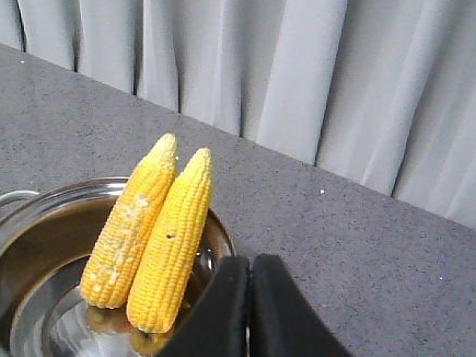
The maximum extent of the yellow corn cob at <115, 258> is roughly 17.6 cm.
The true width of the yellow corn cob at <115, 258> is 4.4 cm.
